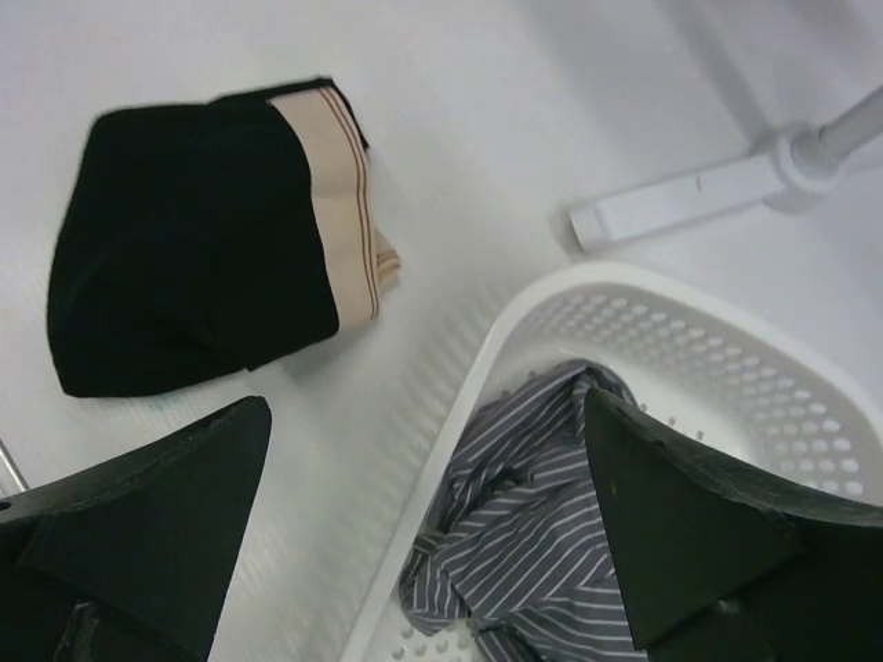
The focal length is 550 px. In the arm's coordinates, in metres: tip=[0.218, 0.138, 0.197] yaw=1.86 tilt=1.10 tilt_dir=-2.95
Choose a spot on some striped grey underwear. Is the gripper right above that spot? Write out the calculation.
Striped grey underwear: at (511, 555)
Where the gripper would land: (382, 432)
Gap right in the picture: about 0.058 m
Gap up in the picture: about -0.060 m
Picture right, in the arm's axes = (cos(yaw), sin(yaw)) = (cos(1.86), sin(1.86)) = (-0.285, 0.958)
Picture up, in the arm's axes = (-sin(yaw), cos(yaw)) = (-0.958, -0.285)
Move = gap right * picture right + gap up * picture up = 0.058 * (-0.285, 0.958) + (-0.060) * (-0.958, -0.285) = (0.041, 0.073) m
Target = tip + move = (0.218, 0.138) + (0.041, 0.073) = (0.259, 0.211) m
Distance to move = sqrt(0.041^2 + 0.073^2) = 0.084 m
Lined up (within 0.02 m)? 0.084 >= 0.02, so no
